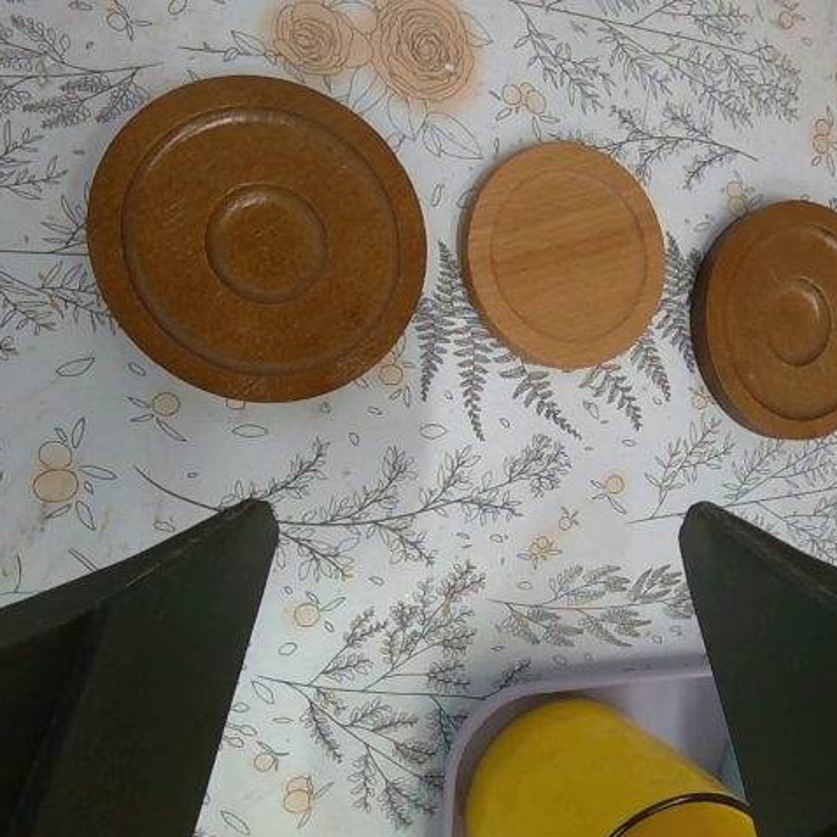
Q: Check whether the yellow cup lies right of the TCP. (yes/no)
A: Yes.
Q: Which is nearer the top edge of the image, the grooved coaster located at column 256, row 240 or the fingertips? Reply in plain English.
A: The grooved coaster located at column 256, row 240 is nearer the top of the image than the fingertips.
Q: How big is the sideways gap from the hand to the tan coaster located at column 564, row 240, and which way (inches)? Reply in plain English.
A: Should be 1.3 in right.
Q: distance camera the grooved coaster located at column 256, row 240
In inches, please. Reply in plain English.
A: 9.1 in from the camera.
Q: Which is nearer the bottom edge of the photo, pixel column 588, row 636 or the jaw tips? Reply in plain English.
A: Pixel column 588, row 636 is closer to the bottom edge than the jaw tips.
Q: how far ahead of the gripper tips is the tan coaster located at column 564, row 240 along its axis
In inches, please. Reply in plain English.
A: 5.9 in or so.
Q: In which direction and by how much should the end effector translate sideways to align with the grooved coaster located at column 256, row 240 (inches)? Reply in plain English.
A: Probably 3.0 in left.
